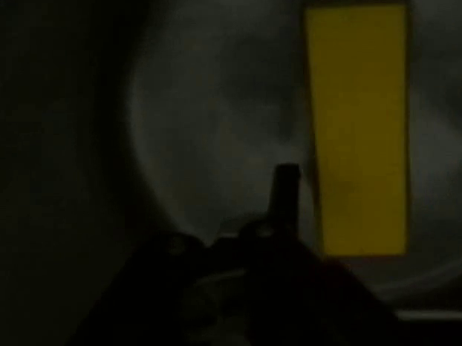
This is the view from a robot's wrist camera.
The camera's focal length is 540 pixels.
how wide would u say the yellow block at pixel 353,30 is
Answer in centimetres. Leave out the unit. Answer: 2.8
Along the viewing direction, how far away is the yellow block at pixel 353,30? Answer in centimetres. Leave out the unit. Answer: 15.2
